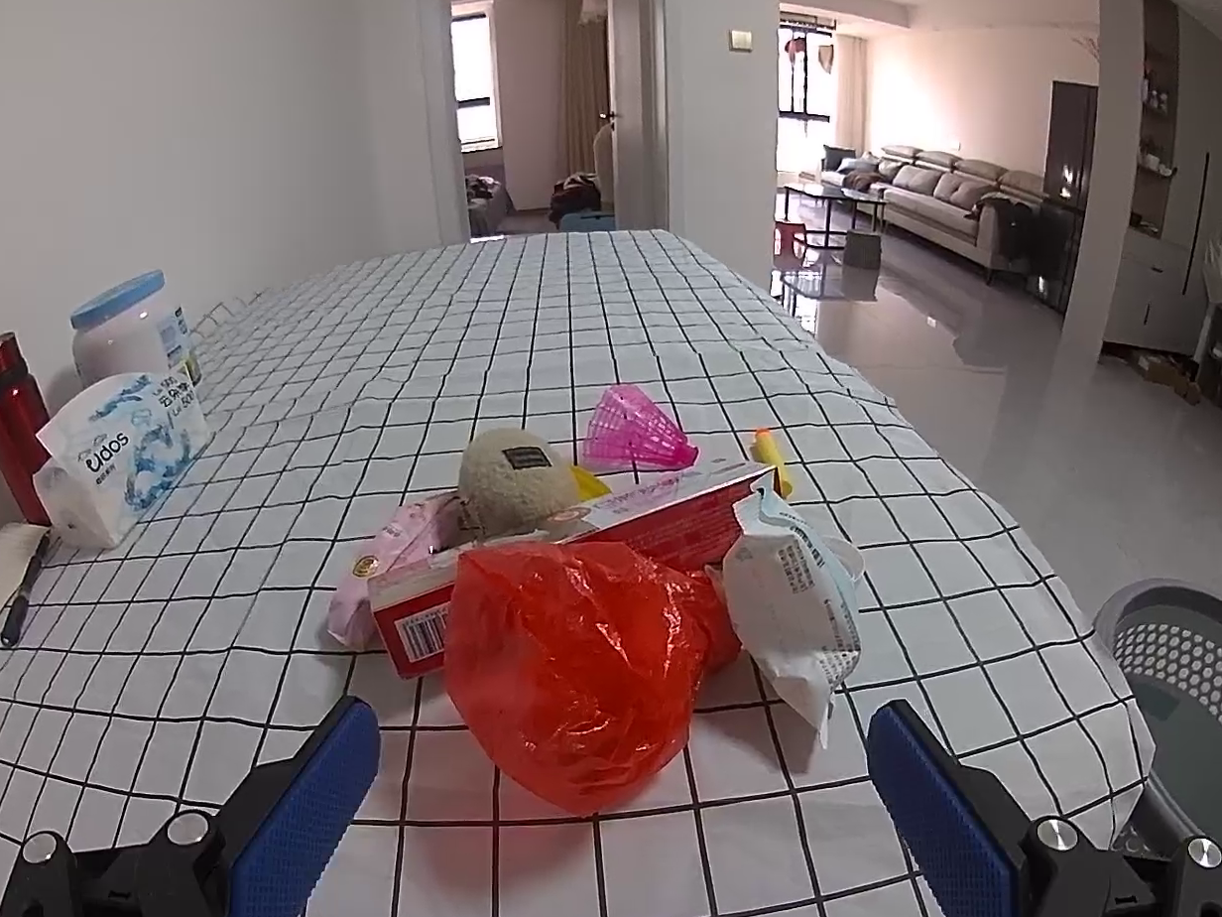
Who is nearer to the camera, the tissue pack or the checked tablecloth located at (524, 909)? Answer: checked tablecloth
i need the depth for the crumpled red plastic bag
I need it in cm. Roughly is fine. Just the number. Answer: 18
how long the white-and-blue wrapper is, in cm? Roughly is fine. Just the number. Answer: 9
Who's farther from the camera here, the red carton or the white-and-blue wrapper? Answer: red carton
